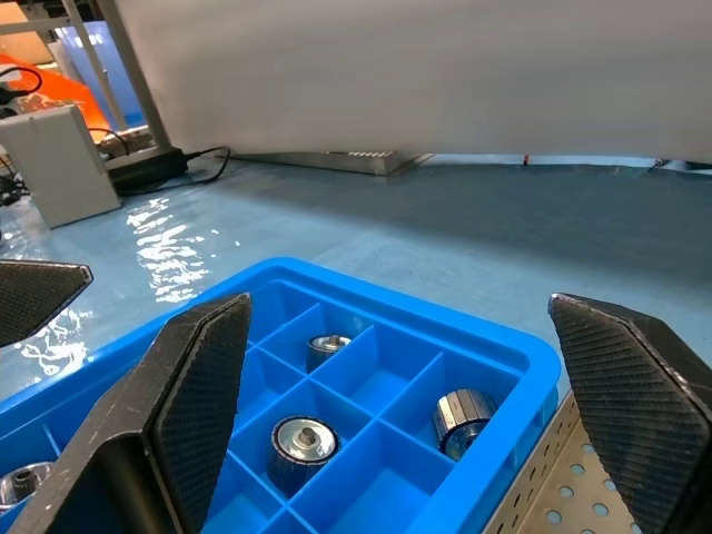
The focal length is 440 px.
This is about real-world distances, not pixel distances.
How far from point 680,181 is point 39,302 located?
1.812ft

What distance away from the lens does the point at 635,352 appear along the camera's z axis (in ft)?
0.24

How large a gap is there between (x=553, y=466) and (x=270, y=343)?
0.16 m

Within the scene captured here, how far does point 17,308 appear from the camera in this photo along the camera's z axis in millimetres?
131

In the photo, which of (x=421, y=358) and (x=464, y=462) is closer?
(x=464, y=462)

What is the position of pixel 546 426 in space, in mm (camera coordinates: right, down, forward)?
(83, 66, 182)

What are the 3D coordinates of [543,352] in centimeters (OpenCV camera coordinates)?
(8.9, 3.8, 19.7)

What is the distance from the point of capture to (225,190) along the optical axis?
2.458 ft

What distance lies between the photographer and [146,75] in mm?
1046

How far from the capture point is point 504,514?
0.523 ft

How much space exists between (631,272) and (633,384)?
30.5cm

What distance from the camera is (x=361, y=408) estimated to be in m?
0.21

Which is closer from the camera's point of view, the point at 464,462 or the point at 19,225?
the point at 464,462

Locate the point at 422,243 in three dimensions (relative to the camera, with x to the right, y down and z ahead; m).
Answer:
(0.074, -0.026, 0.435)

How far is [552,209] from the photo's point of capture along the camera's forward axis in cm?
44.8

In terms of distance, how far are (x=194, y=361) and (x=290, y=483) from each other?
0.490 ft

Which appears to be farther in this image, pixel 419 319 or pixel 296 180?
pixel 296 180

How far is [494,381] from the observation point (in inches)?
8.33

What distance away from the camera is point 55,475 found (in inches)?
2.09

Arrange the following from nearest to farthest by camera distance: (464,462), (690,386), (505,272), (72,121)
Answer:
(690,386), (464,462), (505,272), (72,121)

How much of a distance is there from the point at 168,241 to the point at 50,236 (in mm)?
274

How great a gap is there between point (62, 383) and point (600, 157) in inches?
22.48

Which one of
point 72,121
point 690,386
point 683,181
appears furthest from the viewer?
point 72,121
